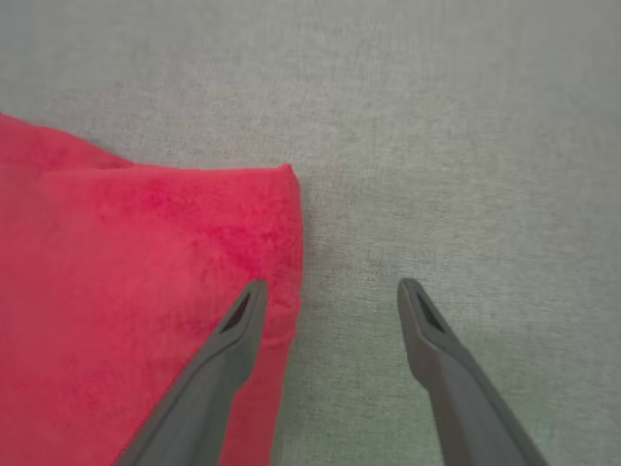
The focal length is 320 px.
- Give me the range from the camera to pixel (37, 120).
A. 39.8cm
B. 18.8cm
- B
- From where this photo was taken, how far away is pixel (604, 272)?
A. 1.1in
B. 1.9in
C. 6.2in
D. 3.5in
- C
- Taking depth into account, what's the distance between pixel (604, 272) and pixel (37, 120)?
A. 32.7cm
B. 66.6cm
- A
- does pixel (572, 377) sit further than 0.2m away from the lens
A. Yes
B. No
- B
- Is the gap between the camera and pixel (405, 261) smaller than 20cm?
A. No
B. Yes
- B
